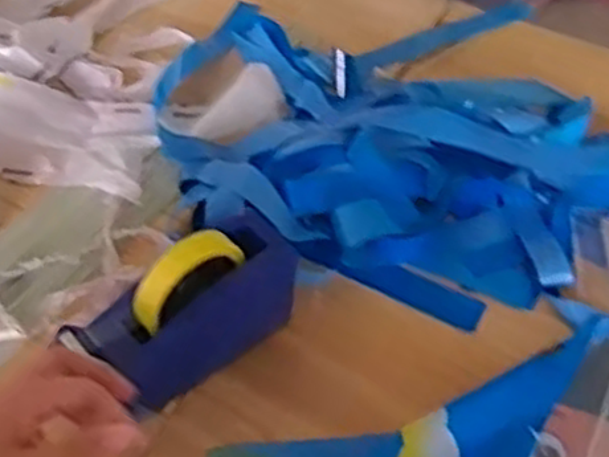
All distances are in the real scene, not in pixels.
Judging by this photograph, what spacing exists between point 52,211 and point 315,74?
0.318 m

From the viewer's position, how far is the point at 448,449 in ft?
2.359

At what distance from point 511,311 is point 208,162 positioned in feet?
1.000

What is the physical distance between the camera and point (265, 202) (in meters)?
0.828

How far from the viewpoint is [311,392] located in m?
0.764

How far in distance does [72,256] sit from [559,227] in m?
0.447

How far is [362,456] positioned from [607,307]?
26.3cm

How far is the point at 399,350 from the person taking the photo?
79.3 cm

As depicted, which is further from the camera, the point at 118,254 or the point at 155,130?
the point at 155,130

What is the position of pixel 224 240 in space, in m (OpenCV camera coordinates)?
(-0.064, 0.009, 0.686)

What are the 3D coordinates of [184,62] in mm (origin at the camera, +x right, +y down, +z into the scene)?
(-131, -178, 945)

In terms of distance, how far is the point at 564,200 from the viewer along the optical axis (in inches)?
34.74

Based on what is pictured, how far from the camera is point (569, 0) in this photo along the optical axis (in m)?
1.976

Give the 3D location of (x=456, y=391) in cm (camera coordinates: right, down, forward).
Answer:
(12.1, 13.4, 77.6)

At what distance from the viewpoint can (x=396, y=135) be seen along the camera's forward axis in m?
0.899

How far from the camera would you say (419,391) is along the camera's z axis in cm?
77.6

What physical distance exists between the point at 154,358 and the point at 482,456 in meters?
0.262

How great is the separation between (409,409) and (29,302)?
33.1cm

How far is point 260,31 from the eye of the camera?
3.242ft
